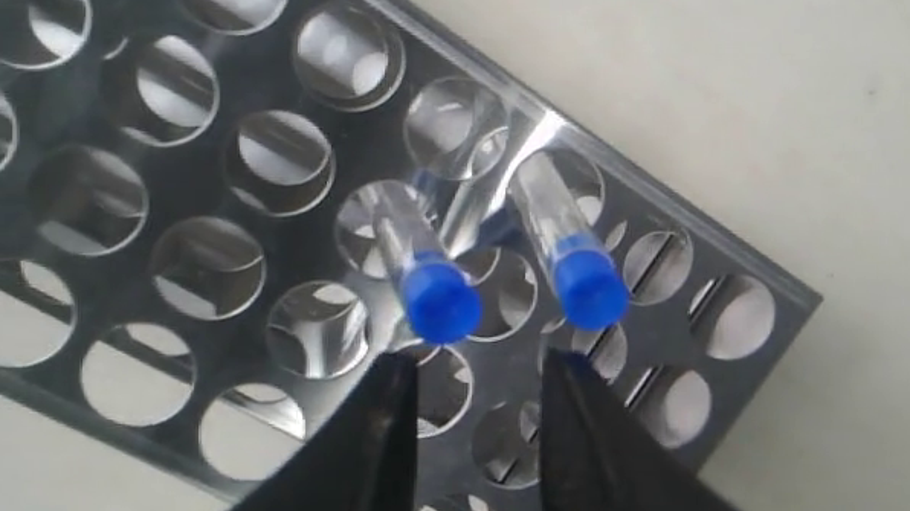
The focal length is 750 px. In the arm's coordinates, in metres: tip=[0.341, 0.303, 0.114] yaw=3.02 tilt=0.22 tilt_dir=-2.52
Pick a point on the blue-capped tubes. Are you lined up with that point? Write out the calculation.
Blue-capped tubes: pixel (440, 299)
Where the gripper would land: (415, 220)
Gap right in the image ≈ -0.006 m (measured parallel to the ground, though from here the point appears right of the landing spot)
Gap up in the image ≈ 0.015 m (measured parallel to the ground, though from here the point appears below the landing spot)
Image right, in the arm's axes = (cos(yaw), sin(yaw)) = (cos(3.02), sin(3.02)) = (-0.993, 0.121)
Image up, in the arm's axes = (-sin(yaw), cos(yaw)) = (-0.121, -0.993)
Move = gap right × image right + gap up × image up = -0.006 × (-0.993, 0.121) + 0.015 × (-0.121, -0.993) = (0.004, -0.016) m
New position = tip + move = (0.341, 0.303) + (0.004, -0.016) = (0.345, 0.287) m
Distance to move = √(0.004² + (-0.016)²) = 0.016 m
Lined up (within 0.02 m)? 0.016 < 0.02, so yes
